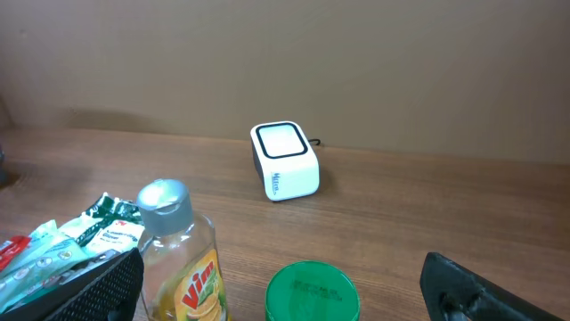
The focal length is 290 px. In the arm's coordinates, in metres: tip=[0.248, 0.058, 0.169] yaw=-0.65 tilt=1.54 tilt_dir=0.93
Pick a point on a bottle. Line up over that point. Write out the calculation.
Bottle: at (183, 294)
Where the gripper would land: below the image
Offset right in the image ≈ -0.069 m
Offset up in the image ≈ 0.062 m
Image right, in the arm's axes = (cos(yaw), sin(yaw)) = (cos(-0.65), sin(-0.65)) = (0.796, -0.605)
Image up, in the arm's axes = (-sin(yaw), cos(yaw)) = (0.605, 0.796)
Move = offset right · image right + offset up · image up = -0.069 · (0.796, -0.605) + 0.062 · (0.605, 0.796) = (-0.017, 0.091) m
Target = tip + move = (0.248, 0.058) + (-0.017, 0.091) = (0.231, 0.149) m
Length of the move = √((-0.017)² + 0.091²) = 0.093 m
Already lined up (within 0.02 m)? 0.093 ≥ 0.02, so no
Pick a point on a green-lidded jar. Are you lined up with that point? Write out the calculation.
Green-lidded jar: at (312, 294)
Where the gripper would land: below the image
Offset right in the image ≈ 0.018 m
Offset up in the image ≈ 0.070 m
Image right, in the arm's axes = (cos(yaw), sin(yaw)) = (cos(-0.65), sin(-0.65)) = (0.796, -0.605)
Image up, in the arm's axes = (-sin(yaw), cos(yaw)) = (0.605, 0.796)
Move = offset right · image right + offset up · image up = 0.018 · (0.796, -0.605) + 0.070 · (0.605, 0.796) = (0.057, 0.045) m
Target = tip + move = (0.248, 0.058) + (0.057, 0.045) = (0.305, 0.103) m
Length of the move = √(0.057² + 0.045²) = 0.073 m
Lined up (within 0.02 m)? 0.073 ≥ 0.02, so no
